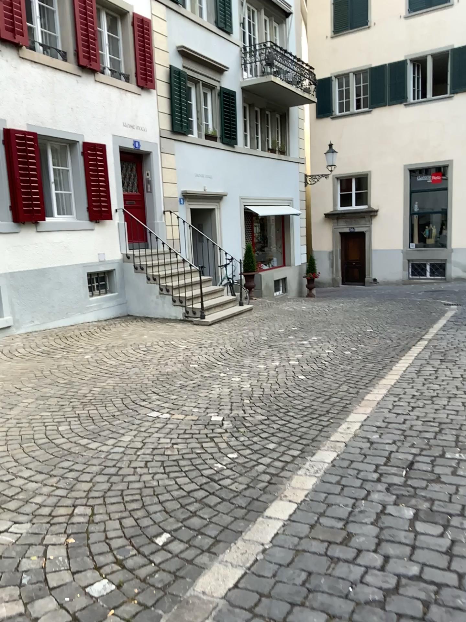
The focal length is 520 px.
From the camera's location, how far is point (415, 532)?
242 centimetres

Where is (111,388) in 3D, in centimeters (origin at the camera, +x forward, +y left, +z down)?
(496, 118, 76)

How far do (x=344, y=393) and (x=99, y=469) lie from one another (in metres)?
2.40

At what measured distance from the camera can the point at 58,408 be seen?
438cm

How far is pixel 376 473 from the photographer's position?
3.07 metres

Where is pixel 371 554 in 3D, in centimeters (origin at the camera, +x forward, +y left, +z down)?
(226, -60, 107)

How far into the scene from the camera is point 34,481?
3.03m

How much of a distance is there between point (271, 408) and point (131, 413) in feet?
3.88

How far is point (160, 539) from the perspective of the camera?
2432mm

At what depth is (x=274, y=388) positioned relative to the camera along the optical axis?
4.96 metres

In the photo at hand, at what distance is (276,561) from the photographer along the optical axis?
2238 mm

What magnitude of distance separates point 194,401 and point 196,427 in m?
0.67

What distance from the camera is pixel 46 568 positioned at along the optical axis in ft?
7.21

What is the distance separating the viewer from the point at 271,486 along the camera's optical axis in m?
2.98

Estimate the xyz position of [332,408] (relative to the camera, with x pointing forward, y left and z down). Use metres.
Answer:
(4.35, -0.83, 0.83)

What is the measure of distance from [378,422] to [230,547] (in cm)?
195

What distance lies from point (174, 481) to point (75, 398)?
192 cm
